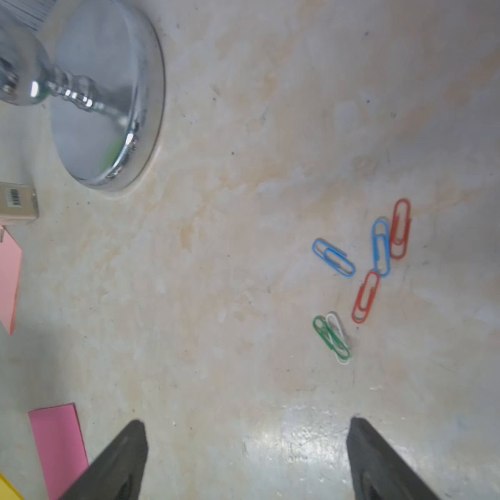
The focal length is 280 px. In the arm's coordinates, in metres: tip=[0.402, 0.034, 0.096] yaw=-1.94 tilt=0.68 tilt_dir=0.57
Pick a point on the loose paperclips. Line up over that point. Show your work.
Loose paperclips: pixel (366, 298)
Going straight down, the gripper lands at: (328, 349)
Error right in the image: about 0.019 m
Error up in the image: about 0.030 m
Image right, in the arm's axes = (cos(yaw), sin(yaw)) = (cos(-1.94), sin(-1.94)) = (-0.361, -0.933)
Image up, in the arm's axes = (-sin(yaw), cos(yaw)) = (0.933, -0.361)
Move = error right * image right + error up * image up = 0.019 * (-0.361, -0.933) + 0.030 * (0.933, -0.361) = (0.021, -0.029) m
Goal = tip + move = (0.402, 0.034) + (0.021, -0.029) = (0.423, 0.005) m
Distance to move = sqrt(0.021^2 + (-0.029)^2) = 0.036 m
Lined up to begin with (within 0.02 m)? 0.036 >= 0.02, so no
